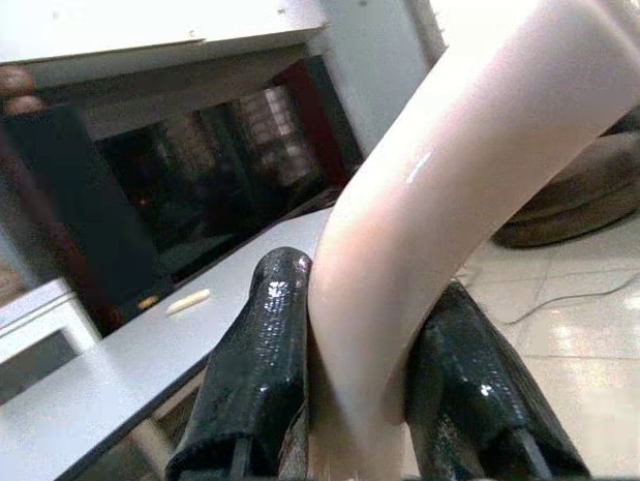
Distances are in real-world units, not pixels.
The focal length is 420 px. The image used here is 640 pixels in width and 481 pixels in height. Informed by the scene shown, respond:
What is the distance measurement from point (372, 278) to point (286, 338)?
0.015 metres

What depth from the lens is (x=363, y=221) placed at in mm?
62

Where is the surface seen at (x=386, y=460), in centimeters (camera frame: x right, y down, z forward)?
(1.2, 4.0, 7.6)

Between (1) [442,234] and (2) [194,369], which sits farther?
(2) [194,369]

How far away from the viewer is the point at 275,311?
0.065m

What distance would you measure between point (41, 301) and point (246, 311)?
1.200m

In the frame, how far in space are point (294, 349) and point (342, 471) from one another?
32mm

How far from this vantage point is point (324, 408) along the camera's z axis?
0.234 ft

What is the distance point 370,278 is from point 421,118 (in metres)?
0.025

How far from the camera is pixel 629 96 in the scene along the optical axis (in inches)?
2.53

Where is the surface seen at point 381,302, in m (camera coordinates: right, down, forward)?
(0.009, 0.009, 0.063)

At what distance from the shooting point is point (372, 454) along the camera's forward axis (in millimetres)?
74

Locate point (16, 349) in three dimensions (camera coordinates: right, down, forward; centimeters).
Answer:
(-72.2, 25.7, 99.2)

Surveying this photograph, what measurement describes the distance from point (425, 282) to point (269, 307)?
2.4cm

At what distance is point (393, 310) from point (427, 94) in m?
0.033

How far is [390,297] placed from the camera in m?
0.063

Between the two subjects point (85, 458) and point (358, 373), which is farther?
point (85, 458)

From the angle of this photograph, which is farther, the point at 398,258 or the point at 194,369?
the point at 194,369

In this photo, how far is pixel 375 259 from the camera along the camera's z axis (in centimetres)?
6.2

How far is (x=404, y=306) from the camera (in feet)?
0.207

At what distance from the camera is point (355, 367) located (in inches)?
2.64
